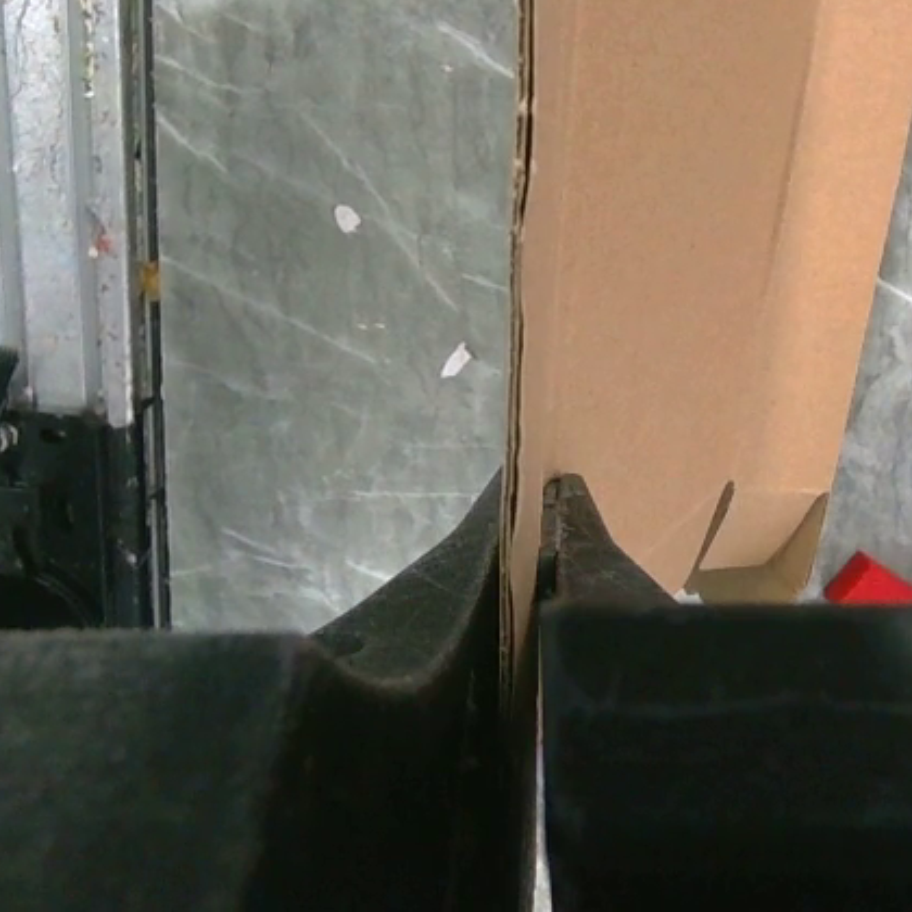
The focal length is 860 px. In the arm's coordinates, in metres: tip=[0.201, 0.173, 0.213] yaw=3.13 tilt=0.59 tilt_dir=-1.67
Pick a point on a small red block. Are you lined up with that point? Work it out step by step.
Small red block: at (871, 576)
Spot straight below the gripper: (540, 280)
Error right in the picture ≈ 0.148 m
Error up in the picture ≈ -0.133 m
Picture right, in the arm's axes = (cos(yaw), sin(yaw)) = (cos(3.13), sin(3.13)) = (-1.000, 0.012)
Picture up, in the arm's axes = (-sin(yaw), cos(yaw)) = (-0.012, -1.000)
Move = error right × picture right + error up × picture up = 0.148 × (-1.000, 0.012) + (-0.133) × (-0.012, -1.000) = (-0.146, 0.135) m
Goal = tip + move = (0.201, 0.173) + (-0.146, 0.135) = (0.055, 0.308) m
Distance to move = √((-0.146)² + 0.135²) = 0.199 m
Lined up (within 0.02 m)? 0.199 ≥ 0.02, so no
